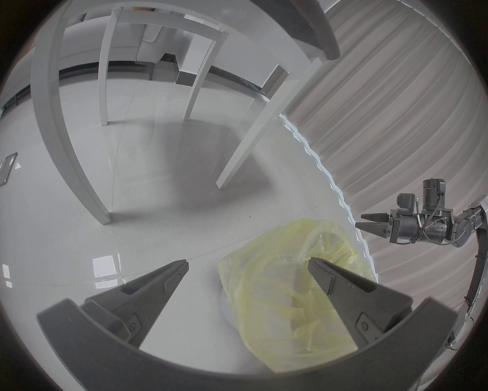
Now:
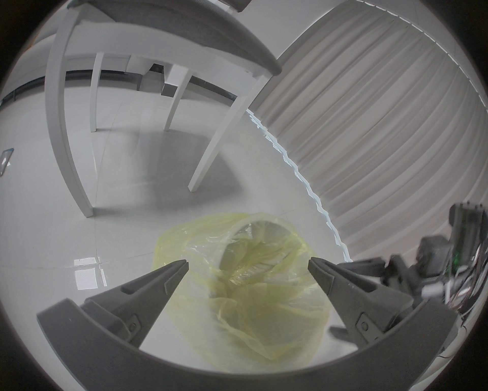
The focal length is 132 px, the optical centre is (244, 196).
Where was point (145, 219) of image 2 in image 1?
[171, 222]
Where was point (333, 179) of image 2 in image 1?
[357, 172]
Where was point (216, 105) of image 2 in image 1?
[233, 93]
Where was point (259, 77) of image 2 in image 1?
[314, 59]
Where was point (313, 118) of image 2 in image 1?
[336, 107]
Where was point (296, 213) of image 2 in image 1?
[322, 209]
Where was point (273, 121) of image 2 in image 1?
[293, 109]
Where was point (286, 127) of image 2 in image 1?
[307, 116]
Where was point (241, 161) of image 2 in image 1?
[266, 153]
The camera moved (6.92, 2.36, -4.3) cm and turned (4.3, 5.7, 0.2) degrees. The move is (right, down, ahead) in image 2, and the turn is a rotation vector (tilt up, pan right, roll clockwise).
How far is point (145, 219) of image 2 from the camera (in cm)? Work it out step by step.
In image 1: (171, 222)
Lens distortion: too large to triangulate
Estimated depth: about 31.1 cm
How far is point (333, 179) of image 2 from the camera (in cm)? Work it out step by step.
In image 1: (357, 172)
Lens distortion: too large to triangulate
Estimated depth: about 111.3 cm
